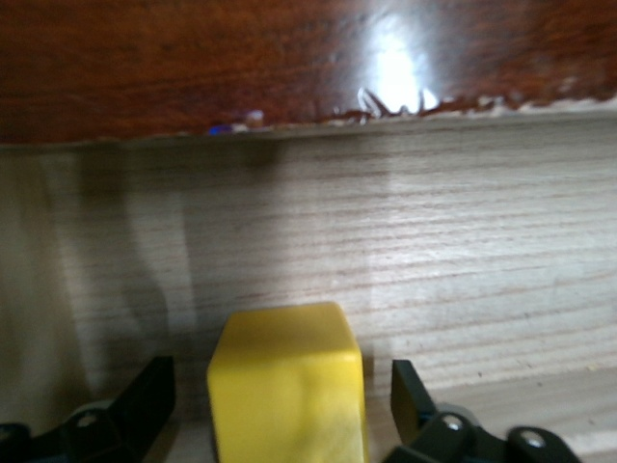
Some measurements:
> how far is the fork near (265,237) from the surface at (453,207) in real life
fork not visible
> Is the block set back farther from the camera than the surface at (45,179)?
no
